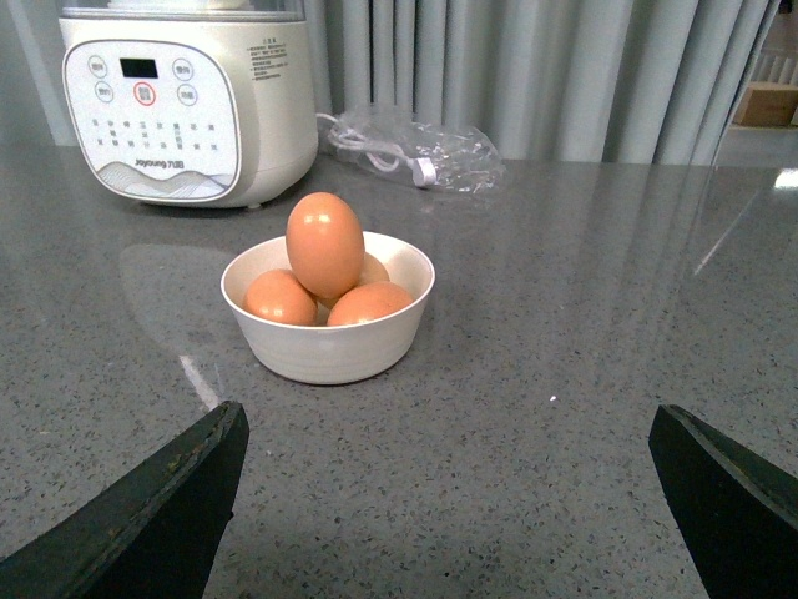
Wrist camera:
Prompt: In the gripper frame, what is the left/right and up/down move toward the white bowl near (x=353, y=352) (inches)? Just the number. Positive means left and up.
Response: 1.2, -3.0

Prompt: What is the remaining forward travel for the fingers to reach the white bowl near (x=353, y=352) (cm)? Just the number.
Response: 12.8

